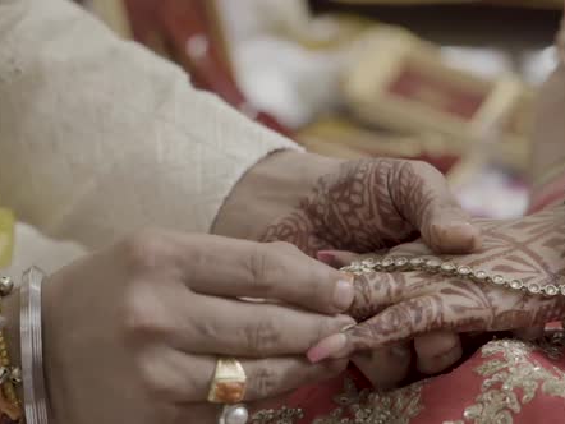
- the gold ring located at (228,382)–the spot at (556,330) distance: 163 millimeters
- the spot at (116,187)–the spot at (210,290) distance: 197 millimeters
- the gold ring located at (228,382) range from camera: 539 millimeters
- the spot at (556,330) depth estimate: 612 millimeters
